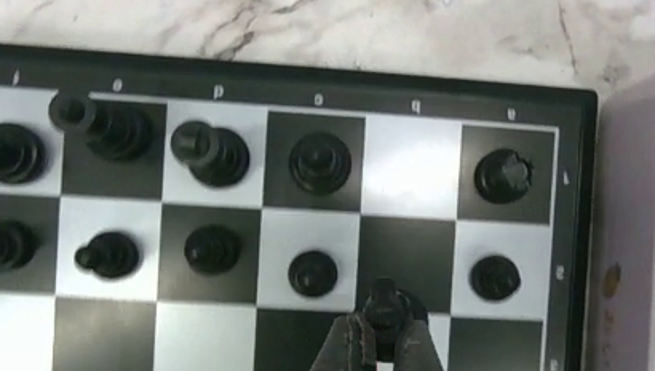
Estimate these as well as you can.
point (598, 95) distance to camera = 23 centimeters
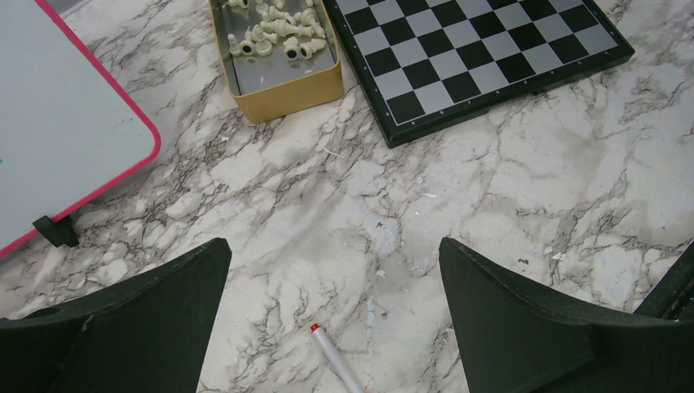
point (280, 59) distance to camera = 42 centimeters
